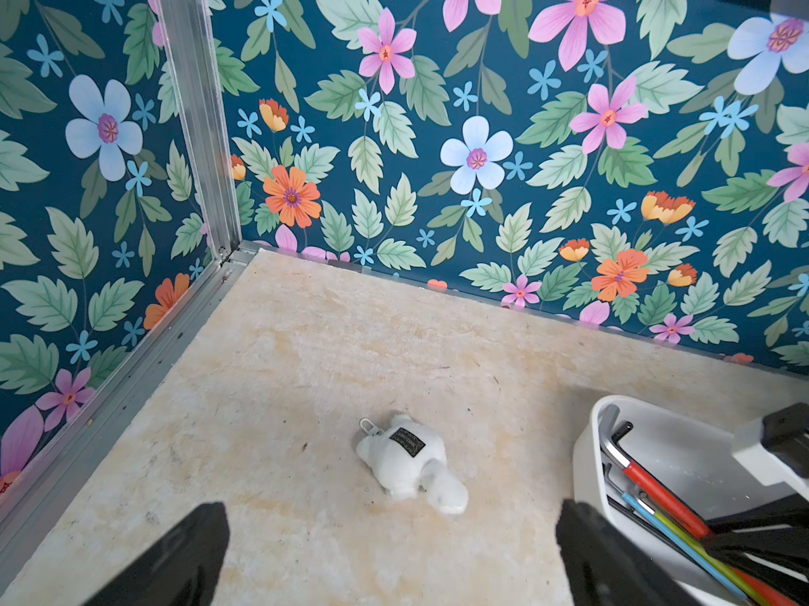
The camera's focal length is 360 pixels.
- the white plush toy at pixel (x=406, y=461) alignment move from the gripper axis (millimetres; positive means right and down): [3, 153]
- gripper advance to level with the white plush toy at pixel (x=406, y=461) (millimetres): 158
